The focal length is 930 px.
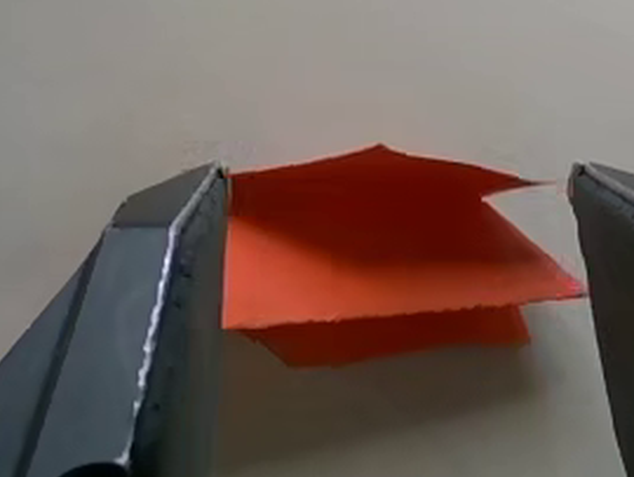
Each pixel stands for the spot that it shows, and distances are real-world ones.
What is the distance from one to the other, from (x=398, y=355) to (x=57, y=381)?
0.157m

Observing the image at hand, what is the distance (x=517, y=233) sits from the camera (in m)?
0.246

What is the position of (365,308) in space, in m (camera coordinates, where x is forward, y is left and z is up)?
(0.203, -0.010, -0.015)

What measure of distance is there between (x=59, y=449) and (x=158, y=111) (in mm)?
167

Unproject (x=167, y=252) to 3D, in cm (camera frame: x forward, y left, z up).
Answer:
(7.6, 1.2, -0.1)

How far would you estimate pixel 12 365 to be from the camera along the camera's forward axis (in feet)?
0.226

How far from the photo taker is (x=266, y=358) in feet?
0.659

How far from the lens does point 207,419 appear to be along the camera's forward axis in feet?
0.276

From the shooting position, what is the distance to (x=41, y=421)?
0.212 feet

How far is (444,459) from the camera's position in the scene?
21.0 centimetres

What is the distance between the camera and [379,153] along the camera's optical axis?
21.5cm

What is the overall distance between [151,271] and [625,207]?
0.045 m

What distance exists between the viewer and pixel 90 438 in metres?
0.063

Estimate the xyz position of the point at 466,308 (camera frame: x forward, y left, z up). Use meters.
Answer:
(0.221, -0.035, -0.016)

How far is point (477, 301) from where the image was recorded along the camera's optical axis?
223 millimetres
